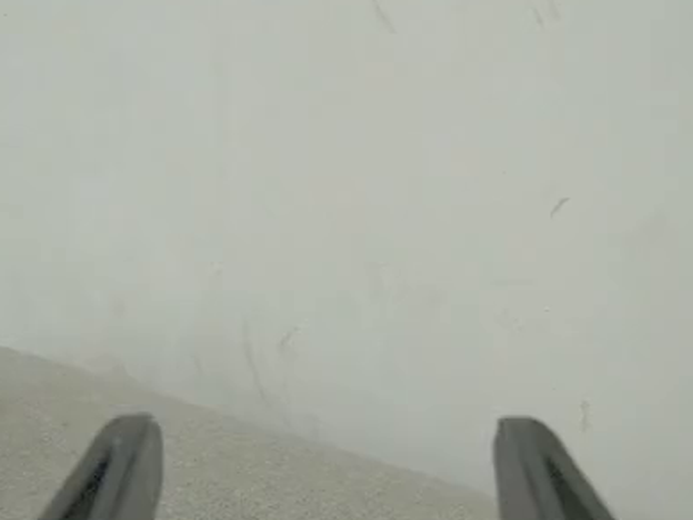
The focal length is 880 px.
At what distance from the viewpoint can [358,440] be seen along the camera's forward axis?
635mm

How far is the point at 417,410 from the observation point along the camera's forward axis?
60.2 cm

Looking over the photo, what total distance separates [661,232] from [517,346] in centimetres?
11.5

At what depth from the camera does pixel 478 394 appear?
22.43 inches

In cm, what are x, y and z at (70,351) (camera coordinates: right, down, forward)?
(-25.4, 8.4, 79.5)

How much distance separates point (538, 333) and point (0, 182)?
1.633ft

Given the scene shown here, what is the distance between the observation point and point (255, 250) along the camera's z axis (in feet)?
2.104

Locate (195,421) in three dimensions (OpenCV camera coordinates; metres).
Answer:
(-0.091, 0.096, 0.513)

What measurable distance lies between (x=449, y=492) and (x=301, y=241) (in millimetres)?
231

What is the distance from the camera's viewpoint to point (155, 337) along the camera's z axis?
2.384 ft

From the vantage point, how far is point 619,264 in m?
0.495

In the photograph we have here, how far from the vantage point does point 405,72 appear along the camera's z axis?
53.3cm

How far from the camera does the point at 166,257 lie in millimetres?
693

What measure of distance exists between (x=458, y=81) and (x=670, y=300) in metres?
0.171

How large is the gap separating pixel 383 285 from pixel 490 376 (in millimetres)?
93

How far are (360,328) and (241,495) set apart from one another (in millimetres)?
208

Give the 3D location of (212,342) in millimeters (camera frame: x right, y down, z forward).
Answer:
(-107, 66, 692)

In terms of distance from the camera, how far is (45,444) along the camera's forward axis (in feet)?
1.555
